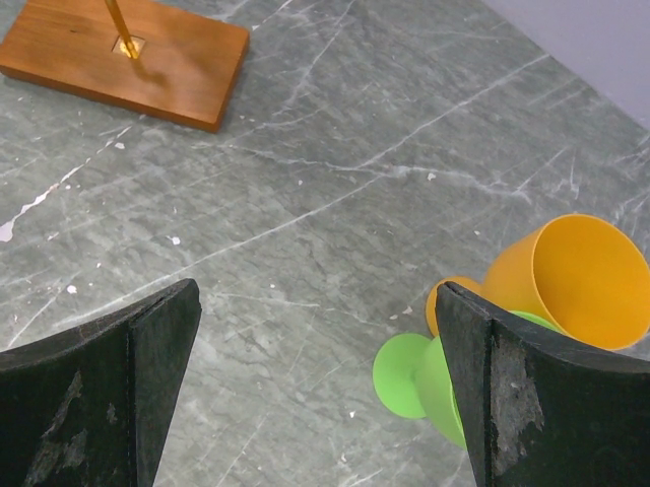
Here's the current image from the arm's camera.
* **closer: pixel 396,41 or pixel 341,257:** Pixel 341,257
* **camera-to-pixel 435,286 distance:** 15 inches
* **pixel 17,111 camera distance:** 15 inches
